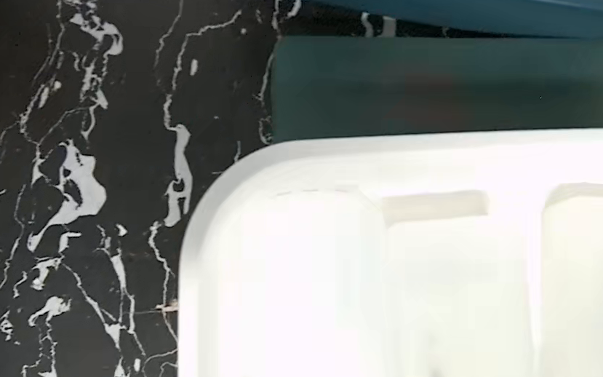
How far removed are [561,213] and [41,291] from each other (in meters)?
0.277

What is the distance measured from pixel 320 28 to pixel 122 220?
14.8cm

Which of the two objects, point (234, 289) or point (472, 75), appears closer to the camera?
point (234, 289)

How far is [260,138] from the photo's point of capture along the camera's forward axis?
0.274 meters

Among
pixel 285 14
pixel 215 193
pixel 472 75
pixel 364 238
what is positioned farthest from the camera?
pixel 285 14

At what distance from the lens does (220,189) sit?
0.199m

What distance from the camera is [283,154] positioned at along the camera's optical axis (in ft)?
0.672

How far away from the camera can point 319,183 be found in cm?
22.2

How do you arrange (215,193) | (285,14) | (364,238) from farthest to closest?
1. (285,14)
2. (364,238)
3. (215,193)

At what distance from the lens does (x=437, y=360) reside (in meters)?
0.246

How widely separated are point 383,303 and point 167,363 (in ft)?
0.390

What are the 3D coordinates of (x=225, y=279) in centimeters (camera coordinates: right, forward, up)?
(-3.3, 20.9, -3.8)

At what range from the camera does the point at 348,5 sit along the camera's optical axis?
27.6cm

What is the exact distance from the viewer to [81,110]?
0.269 metres

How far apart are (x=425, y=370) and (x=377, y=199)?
8.7 centimetres

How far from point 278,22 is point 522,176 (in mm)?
151

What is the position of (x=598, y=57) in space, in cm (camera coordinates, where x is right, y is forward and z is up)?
(15.5, 26.5, 6.3)

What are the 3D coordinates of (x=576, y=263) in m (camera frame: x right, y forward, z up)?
(0.145, 0.256, -0.038)

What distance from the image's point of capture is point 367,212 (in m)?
0.237

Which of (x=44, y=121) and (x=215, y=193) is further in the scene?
(x=44, y=121)

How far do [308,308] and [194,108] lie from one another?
0.393 feet

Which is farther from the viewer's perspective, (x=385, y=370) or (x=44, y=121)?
(x=44, y=121)

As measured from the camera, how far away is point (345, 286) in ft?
0.779
